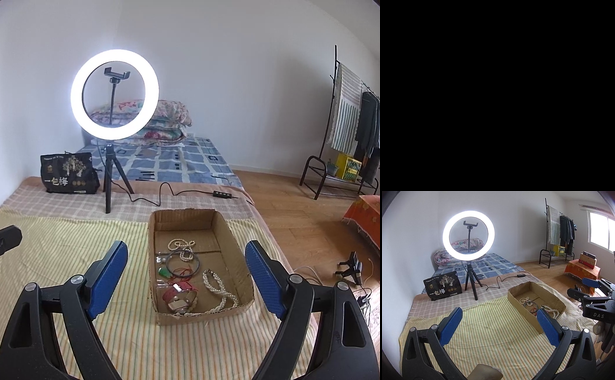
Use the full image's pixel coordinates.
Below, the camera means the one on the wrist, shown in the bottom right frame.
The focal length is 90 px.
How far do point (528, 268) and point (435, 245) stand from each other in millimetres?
1762

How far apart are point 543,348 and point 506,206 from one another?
2040 mm

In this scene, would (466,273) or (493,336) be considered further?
(466,273)

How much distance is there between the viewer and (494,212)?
1.301 m

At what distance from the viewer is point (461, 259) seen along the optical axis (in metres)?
0.411

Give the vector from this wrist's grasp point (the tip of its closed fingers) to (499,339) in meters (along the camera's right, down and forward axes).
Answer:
(0.002, 0.167, 0.144)

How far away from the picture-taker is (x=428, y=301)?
0.440 meters

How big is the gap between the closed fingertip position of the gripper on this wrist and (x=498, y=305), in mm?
310

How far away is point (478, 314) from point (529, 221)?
2.091 meters

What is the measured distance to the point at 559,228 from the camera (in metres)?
1.510

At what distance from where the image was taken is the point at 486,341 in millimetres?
268

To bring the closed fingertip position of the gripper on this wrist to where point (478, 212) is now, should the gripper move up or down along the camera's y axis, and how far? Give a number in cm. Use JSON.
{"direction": "up", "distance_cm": 35.8}

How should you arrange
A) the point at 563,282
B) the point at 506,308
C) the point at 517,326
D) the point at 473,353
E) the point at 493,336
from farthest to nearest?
the point at 563,282
the point at 506,308
the point at 517,326
the point at 493,336
the point at 473,353

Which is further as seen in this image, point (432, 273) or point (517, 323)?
point (432, 273)

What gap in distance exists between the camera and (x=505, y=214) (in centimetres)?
138.7

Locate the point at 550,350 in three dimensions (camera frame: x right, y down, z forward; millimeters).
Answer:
(179, 235, 205)

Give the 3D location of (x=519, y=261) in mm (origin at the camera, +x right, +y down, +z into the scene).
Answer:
(478, -495, 2018)

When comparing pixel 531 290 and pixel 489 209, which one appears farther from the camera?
pixel 489 209

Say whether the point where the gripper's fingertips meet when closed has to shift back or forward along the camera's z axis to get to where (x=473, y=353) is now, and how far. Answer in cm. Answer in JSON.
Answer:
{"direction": "forward", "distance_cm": 9.0}

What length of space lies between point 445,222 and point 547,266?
2.251 m

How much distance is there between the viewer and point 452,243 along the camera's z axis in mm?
971

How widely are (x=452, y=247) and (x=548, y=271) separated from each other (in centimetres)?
172.1

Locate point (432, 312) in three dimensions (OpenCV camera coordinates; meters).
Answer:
(-0.356, 0.162, 0.364)

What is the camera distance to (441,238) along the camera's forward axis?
1.187 meters

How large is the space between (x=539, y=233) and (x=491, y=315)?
2254mm

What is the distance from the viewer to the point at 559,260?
2.258 metres

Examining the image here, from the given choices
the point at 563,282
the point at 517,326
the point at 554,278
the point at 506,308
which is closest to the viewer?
the point at 517,326
